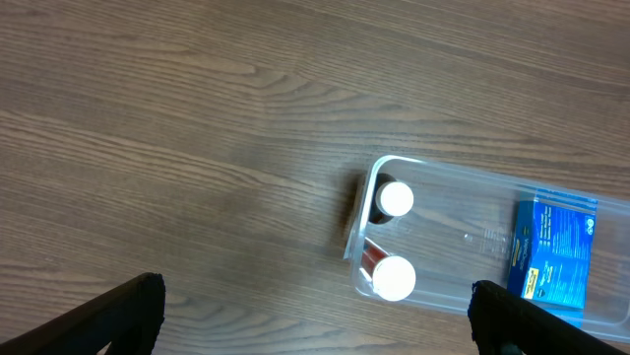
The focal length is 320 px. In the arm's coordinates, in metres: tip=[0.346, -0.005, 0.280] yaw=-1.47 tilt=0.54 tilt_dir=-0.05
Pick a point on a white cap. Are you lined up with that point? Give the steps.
White cap: at (395, 272)
Going straight down, the gripper lands at: (292, 224)
Offset right in the image ≈ 0.076 m
Offset up in the image ≈ -0.027 m
Image right, in the arm's axes = (cos(yaw), sin(yaw)) = (cos(-1.47), sin(-1.47)) = (0.101, -0.995)
Image up, in the arm's axes = (-sin(yaw), cos(yaw)) = (0.995, 0.101)
Move = offset right · image right + offset up · image up = 0.076 · (0.101, -0.995) + (-0.027) · (0.995, 0.101) = (-0.019, -0.078) m
Target = tip + move = (0.346, -0.005) + (-0.019, -0.078) = (0.327, -0.083) m
Length of the move = √((-0.019)² + (-0.078)²) = 0.080 m
Lined up (within 0.02 m)? 0.080 ≥ 0.02, so no
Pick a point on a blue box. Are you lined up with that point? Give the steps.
Blue box: at (549, 261)
Going straight down, the gripper lands at: (292, 224)
Offset right in the image ≈ 0.292 m
Offset up in the image ≈ -0.038 m
Image right, in the arm's axes = (cos(yaw), sin(yaw)) = (cos(-1.47), sin(-1.47)) = (0.101, -0.995)
Image up, in the arm's axes = (-sin(yaw), cos(yaw)) = (0.995, 0.101)
Move = offset right · image right + offset up · image up = 0.292 · (0.101, -0.995) + (-0.038) · (0.995, 0.101) = (-0.008, -0.294) m
Target = tip + move = (0.346, -0.005) + (-0.008, -0.294) = (0.338, -0.299) m
Length of the move = √((-0.008)² + (-0.294)²) = 0.294 m
Lined up (within 0.02 m)? 0.294 ≥ 0.02, so no
